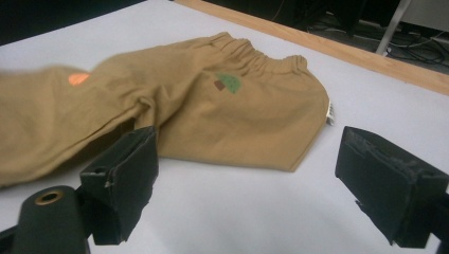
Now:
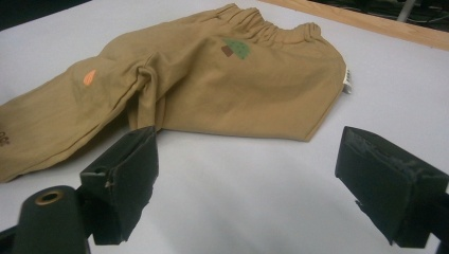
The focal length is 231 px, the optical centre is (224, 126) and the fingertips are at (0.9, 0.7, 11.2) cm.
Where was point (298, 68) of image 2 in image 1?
[284, 101]
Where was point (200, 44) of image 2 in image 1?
[194, 78]
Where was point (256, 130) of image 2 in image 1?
[245, 159]
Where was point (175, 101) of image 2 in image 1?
[169, 130]
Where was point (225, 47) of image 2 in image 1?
[217, 81]
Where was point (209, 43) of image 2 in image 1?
[202, 78]
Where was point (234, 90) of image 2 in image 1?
[225, 121]
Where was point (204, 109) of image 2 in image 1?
[197, 138]
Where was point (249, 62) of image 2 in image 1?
[239, 96]
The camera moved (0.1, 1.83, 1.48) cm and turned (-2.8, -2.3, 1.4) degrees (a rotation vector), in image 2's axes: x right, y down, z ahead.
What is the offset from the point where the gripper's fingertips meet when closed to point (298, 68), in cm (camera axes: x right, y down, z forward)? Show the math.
Match in image 1: (284, 101)
Lens distortion: small
Corrected for the turn = (284, 101) rotated by (2.8, 2.3, -1.4) degrees = (294, 88)
Shift in y = 88 - 68 = 20 px
Pixels from centre = 88 - 126 = -38 px
Depth = (focal length * move down - pixels from centre * move ahead) / shift = (231 * 1.83 - (-38) * 1.48) / 20 = (422.73 - (-56.24)) / 20 = 478.97 / 20 = 23.9 cm
Right of the camera = (x - centre x) * depth / focal length = (298 - 224) * 23.9 / 231 = 7.7 cm
Down from the camera = (y - centre y) * depth / focal length = (68 - 126) * 23.9 / 231 = -6.0 cm
Offset = (right, down, depth) - fingertips = (7.7, -6.0, 23.9) - (0.9, 0.7, 11.2) = (6.8, -6.7, 12.7) cm
Between the fingers? no
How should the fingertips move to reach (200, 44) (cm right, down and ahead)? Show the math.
Match in image 1: (194, 78)
Lens distortion: small
Corrected for the turn = (194, 78) rotated by (2.8, 2.3, -1.4) degrees = (202, 67)
Shift in y = 67 - 44 = 23 px
Pixels from centre = 67 - 126 = -59 px
Depth = (focal length * move down - pixels from centre * move ahead) / shift = (231 * 1.83 - (-59) * 1.48) / 23 = (422.73 - (-87.32)) / 23 = 510.05 / 23 = 22.2 cm
Right of the camera = (x - centre x) * depth / focal length = (200 - 224) * 22.2 / 231 = -2.3 cm
Down from the camera = (y - centre y) * depth / focal length = (44 - 126) * 22.2 / 231 = -7.9 cm
Offset = (right, down, depth) - fingertips = (-2.3, -7.9, 22.2) - (0.9, 0.7, 11.2) = (-3.2, -8.6, 11.0) cm
Between the fingers? no
